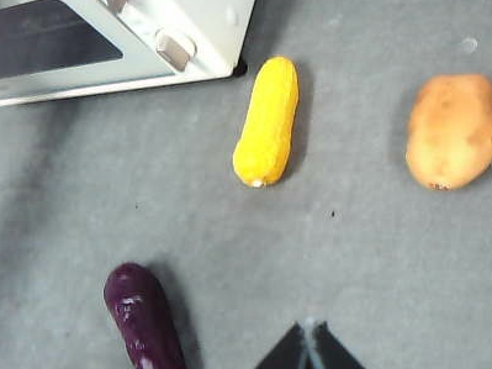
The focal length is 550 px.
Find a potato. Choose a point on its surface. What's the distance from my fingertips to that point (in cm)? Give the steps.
Where the fingertips would meet: at (312, 336), depth ≈ 13.4 cm
Potato: at (451, 131), depth ≈ 37.8 cm
Ahead = object depth - fingertip depth = 37.8 - 13.4 = 24.4 cm
Right of the fingertips ≈ 9.4 cm
Down from the fingertips ≈ -9.2 cm
Total distance = √(ahead² + right² + down²) = √(24.4² + 9.4² + (-9.2)²) = 27.7 cm
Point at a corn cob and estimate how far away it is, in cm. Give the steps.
Position in the image: (268, 120)
Edges: (246, 115), (293, 129)
Size in pixels = √((293 - 246)² + (129 - 115)²) = 49 px
Actual size ≈ 4.2 cm
Distance from the camera = focal length × actual size / size in pixels = 550 × 4.2 / 49 = 47.1 cm
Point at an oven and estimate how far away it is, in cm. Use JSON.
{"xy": [83, 9], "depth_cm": 47.7}
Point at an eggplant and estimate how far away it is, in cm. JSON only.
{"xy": [149, 348], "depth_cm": 43.7}
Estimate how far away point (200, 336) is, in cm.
46.2
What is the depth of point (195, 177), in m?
0.535
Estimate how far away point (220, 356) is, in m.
0.446
